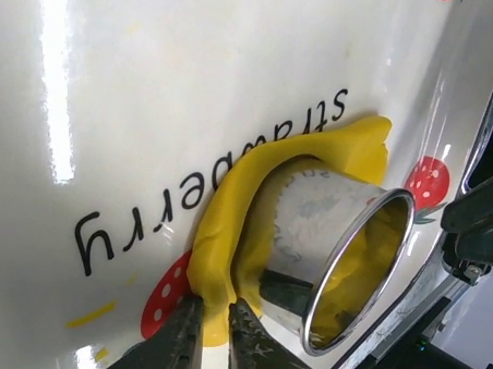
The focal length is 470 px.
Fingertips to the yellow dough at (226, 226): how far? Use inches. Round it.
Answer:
1
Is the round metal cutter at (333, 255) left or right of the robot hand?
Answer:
right
